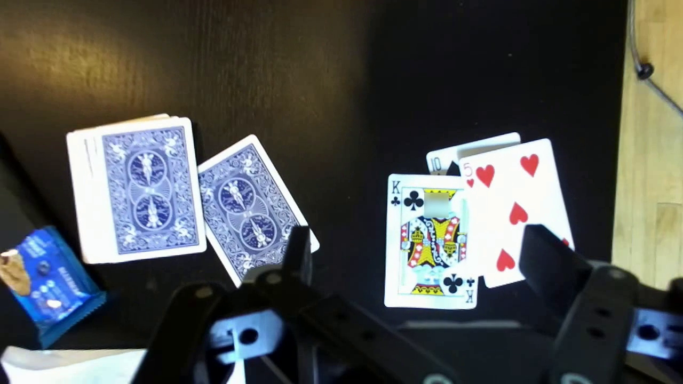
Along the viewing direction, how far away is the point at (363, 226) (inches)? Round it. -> Somewhere near 10 inches.
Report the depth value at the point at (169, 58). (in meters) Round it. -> 0.27 meters.
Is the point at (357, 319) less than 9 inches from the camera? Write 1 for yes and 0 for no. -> 1
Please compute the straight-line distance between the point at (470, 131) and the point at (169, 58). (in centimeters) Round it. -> Best guess: 21 centimeters.
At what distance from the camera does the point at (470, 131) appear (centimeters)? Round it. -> It's 26 centimeters away.
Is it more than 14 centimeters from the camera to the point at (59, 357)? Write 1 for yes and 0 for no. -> 1
